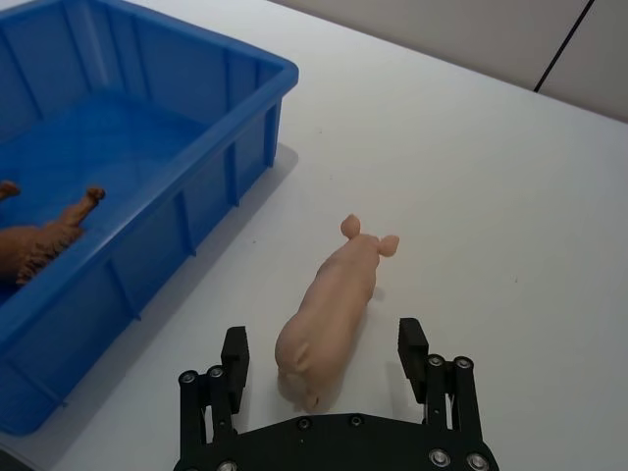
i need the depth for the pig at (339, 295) 16.6 cm
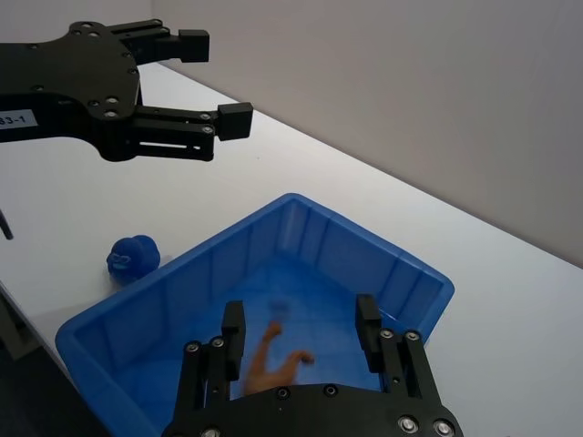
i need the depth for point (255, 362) 28.7 cm
